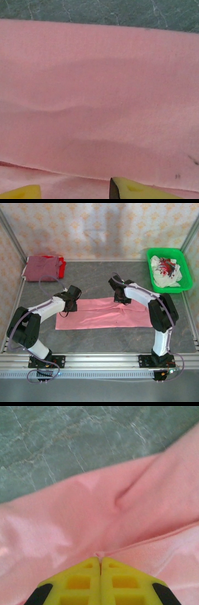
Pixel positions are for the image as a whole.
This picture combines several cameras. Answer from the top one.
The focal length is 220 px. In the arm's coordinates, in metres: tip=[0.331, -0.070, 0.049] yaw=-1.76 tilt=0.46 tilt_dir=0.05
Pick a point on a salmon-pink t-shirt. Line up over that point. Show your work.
Salmon-pink t-shirt: pixel (108, 98)
Going straight down, the gripper lands at: (83, 166)
Offset right in the image ≈ 0.016 m
Offset up in the image ≈ 0.041 m
Image right, in the arm's axes = (cos(yaw), sin(yaw)) = (cos(-1.76), sin(-1.76)) = (-0.188, -0.982)
Image up, in the arm's axes = (-sin(yaw), cos(yaw)) = (0.982, -0.188)
Move = offset right × image right + offset up × image up = 0.016 × (-0.188, -0.982) + 0.041 × (0.982, -0.188) = (0.037, -0.023) m
Target = tip + move = (0.331, -0.070) + (0.037, -0.023) = (0.368, -0.093) m
Length of the move = √(0.037² + (-0.023)²) = 0.044 m
Lined up before the move (within 0.02 m)? 0.044 ≥ 0.02, so no
